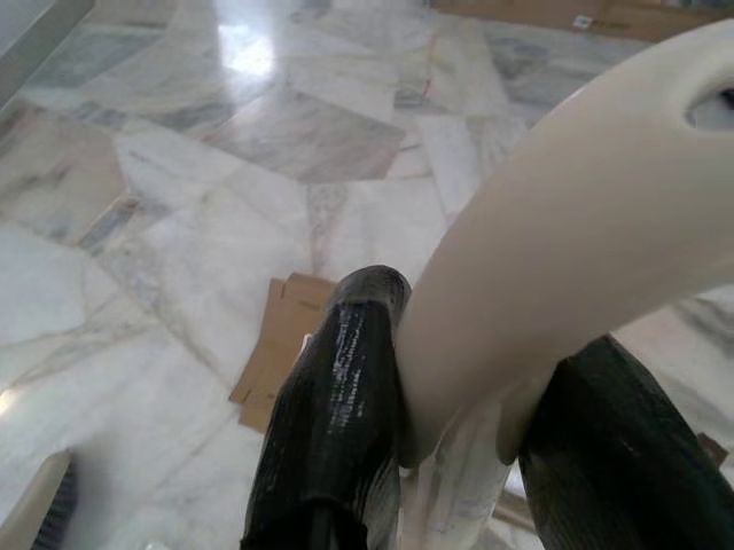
Which sits further from the lens, pixel <197, 133> or pixel <635, 209>?
A: pixel <635, 209>
B: pixel <197, 133>
Answer:
B
What depth does the camera see pixel <430, 452> at?
A: 43 millimeters
B: 68 millimeters
Answer:
B
If you stretched a string from pixel <430, 452> straight to pixel <44, 369>, how long would it be?
A: 561 millimeters
B: 333 millimeters
C: 1588 millimeters
D: 944 millimeters
Answer:
D
